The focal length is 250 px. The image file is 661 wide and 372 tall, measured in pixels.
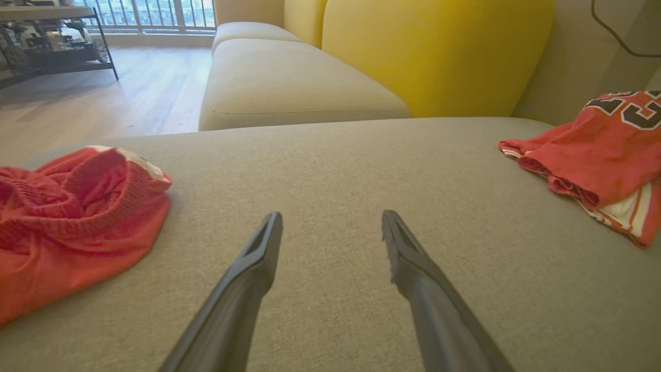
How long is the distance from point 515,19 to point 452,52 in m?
0.16

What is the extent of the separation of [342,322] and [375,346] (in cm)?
2.5

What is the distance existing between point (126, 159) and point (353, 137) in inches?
11.03

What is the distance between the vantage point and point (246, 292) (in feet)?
0.23

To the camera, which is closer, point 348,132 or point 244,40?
point 348,132

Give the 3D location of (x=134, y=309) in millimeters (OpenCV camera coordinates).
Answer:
(-127, 73, 158)

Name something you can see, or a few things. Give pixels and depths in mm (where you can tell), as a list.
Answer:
- yellow backrest (434, 51): 665 mm
- shelf (46, 46)
- wood floor (103, 97): 1495 mm

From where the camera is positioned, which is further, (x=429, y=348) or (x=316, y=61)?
(x=316, y=61)

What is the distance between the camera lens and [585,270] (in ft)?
0.73

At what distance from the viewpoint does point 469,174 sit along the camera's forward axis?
0.32 m

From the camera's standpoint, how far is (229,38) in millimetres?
1493

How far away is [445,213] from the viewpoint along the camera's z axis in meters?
0.26

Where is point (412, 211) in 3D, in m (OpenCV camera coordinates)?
(0.082, 0.014, 0.252)

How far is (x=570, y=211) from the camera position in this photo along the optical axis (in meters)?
0.28

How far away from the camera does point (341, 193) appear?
265 millimetres

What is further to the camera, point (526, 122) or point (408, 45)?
point (408, 45)

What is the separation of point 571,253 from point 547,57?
28.54 inches

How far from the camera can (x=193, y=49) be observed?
2.90 m
